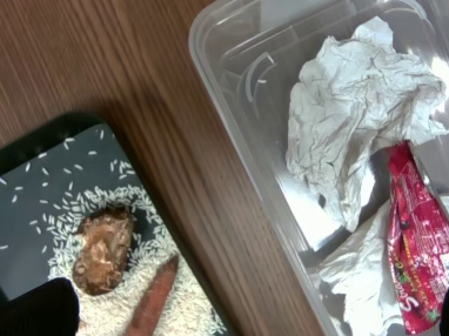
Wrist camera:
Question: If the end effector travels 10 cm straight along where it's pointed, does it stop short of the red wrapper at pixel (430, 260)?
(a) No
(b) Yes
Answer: b

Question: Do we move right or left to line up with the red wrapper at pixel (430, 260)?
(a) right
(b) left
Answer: a

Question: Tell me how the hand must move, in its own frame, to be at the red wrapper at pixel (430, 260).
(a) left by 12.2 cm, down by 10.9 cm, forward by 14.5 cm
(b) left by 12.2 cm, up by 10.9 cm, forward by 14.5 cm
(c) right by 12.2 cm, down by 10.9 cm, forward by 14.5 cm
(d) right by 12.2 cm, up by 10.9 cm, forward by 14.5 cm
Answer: c

